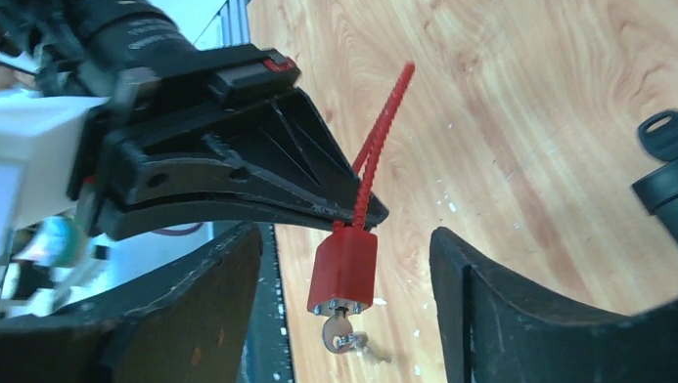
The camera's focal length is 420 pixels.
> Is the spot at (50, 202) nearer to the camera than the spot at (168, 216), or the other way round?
the spot at (50, 202)
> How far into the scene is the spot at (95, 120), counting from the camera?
0.147 m
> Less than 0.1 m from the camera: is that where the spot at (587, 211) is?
no
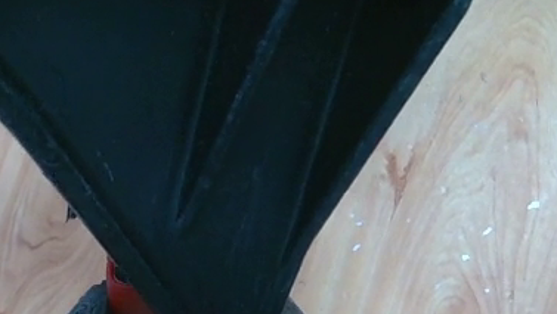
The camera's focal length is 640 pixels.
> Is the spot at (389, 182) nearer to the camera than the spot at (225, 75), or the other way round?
the spot at (225, 75)
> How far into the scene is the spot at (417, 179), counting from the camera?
0.291 m
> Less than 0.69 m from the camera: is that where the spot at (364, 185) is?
yes
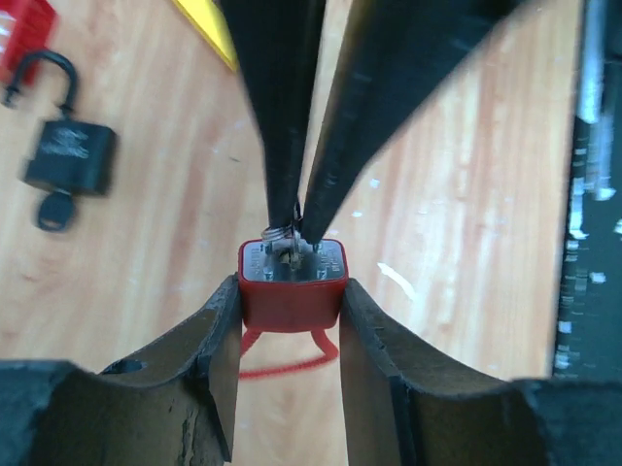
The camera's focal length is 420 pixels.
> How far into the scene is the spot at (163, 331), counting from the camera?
0.289 m
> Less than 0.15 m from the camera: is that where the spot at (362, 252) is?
no
